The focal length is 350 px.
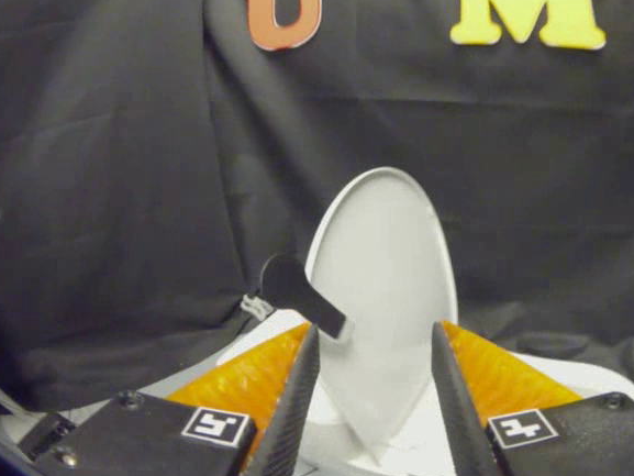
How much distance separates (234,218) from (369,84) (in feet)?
2.450

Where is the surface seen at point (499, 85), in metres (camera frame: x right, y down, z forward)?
(0.464, -0.447, 0.746)

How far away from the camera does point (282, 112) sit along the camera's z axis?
1.135 metres

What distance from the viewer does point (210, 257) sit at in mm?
1300

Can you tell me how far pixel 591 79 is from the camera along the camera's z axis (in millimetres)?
591

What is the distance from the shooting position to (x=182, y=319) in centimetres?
128.4

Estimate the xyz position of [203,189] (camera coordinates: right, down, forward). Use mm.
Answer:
(-419, -187, 1242)

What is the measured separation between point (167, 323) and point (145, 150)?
2.404 ft

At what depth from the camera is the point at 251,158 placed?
1281 mm

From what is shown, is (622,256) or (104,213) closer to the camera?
(622,256)

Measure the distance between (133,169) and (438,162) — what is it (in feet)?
3.316

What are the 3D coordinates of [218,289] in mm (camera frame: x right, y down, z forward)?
(-390, 238, 1340)

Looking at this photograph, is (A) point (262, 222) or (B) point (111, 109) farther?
(A) point (262, 222)

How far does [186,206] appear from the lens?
122.3 cm

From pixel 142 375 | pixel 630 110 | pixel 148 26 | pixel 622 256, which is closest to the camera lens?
pixel 630 110

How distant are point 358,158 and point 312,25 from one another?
1.739 feet

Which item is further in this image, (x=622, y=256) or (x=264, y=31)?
(x=264, y=31)

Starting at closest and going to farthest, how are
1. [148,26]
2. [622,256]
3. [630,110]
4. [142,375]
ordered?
[630,110] → [622,256] → [148,26] → [142,375]

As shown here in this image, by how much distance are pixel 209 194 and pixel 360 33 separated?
0.817 m

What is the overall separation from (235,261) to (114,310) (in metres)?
0.550

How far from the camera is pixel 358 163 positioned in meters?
1.108

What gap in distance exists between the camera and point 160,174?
115.0 cm

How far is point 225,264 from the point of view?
133.4 cm
